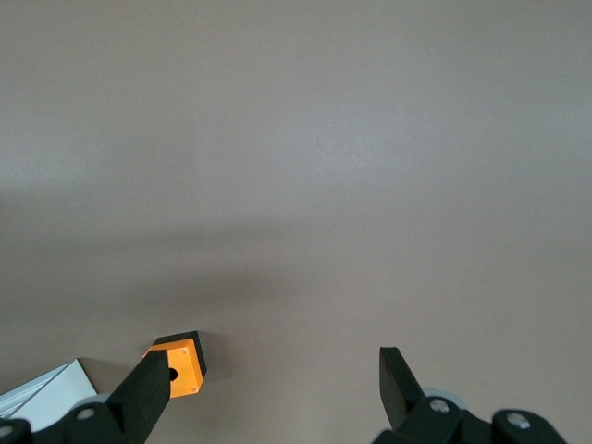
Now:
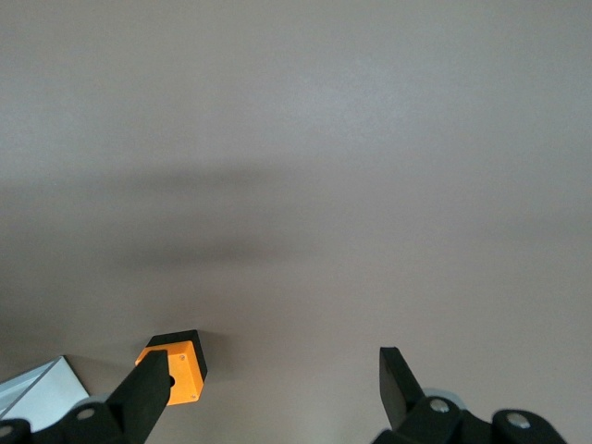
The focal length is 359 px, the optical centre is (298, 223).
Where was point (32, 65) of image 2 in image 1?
[66, 107]
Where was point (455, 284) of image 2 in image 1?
[424, 282]
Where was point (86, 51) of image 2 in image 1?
[109, 95]
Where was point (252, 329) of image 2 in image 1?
[247, 329]
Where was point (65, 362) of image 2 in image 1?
[78, 363]
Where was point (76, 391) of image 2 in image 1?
[86, 388]
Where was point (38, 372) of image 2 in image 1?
[53, 373]
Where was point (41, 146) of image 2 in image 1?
[68, 172]
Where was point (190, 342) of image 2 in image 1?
[191, 340]
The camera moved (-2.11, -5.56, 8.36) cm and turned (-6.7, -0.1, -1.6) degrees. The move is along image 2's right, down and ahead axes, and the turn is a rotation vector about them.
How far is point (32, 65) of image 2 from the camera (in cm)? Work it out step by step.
In image 1: (66, 107)
Lens distortion: small
Without the rotation = (66, 107) rotated by (6.7, 0.1, 1.6) degrees = (60, 52)
Parallax in x = 60 - 32 = 28 px
Pixels from centre = 60 - 298 = -238 px
Depth = (focal length * move right - pixels from centre * move ahead) / parallax = (359 * (-2.11) - (-238) * 8.36) / 28 = (-757.49 - (-1989.68)) / 28 = 1232.19 / 28 = 44.0 cm
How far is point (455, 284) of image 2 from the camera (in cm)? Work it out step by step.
In image 1: (424, 282)
Lens distortion: small
Without the rotation = (424, 282) rotated by (6.7, 0.1, 1.6) degrees = (422, 243)
Parallax in y = 243 - 284 = -41 px
Pixels from centre = 243 - 223 = 20 px
Depth = (focal length * move down - pixels from centre * move ahead) / parallax = (359 * (-5.56) - 20 * 8.36) / (-41) = (-1996.04 - 167.2) / (-41) = -2163.24 / (-41) = 52.8 cm
